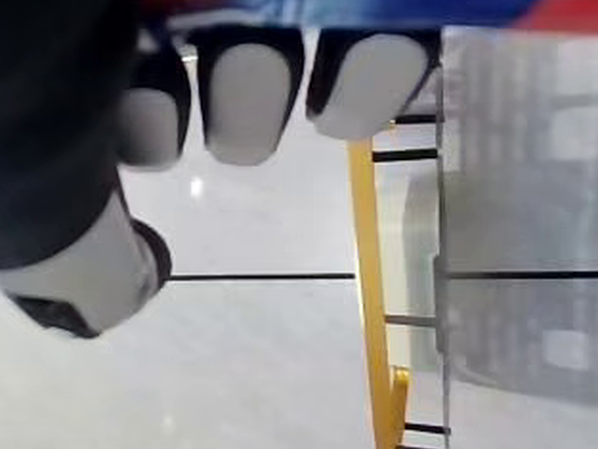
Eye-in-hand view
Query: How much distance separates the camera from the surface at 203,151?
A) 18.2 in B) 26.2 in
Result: A
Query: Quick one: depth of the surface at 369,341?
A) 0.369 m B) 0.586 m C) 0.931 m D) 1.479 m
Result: A
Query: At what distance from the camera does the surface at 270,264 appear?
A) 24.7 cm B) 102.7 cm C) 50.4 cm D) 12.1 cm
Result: C
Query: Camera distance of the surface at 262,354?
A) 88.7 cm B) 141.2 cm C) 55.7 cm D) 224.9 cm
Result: C
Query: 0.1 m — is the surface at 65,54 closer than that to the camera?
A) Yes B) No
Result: A
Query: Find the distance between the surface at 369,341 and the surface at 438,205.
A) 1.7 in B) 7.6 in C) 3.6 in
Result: C
